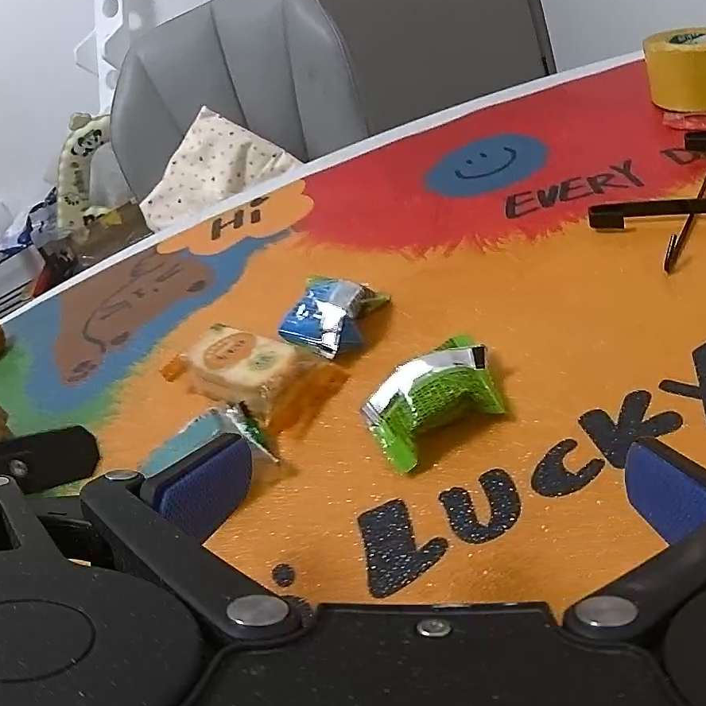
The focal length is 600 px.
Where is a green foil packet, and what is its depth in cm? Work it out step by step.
Position in the image: (433, 395)
Edge pixels: (374, 438), (487, 368)
Size in the image = √((487 - 374)² + (438 - 368)²) = 133 px
Real size ≈ 5.7 cm
Distance = focal length × real size / size in the image = 600 × 5.7 / 133 = 25.7 cm
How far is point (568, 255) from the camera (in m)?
0.32
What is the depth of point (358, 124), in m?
0.93
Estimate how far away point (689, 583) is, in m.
0.06
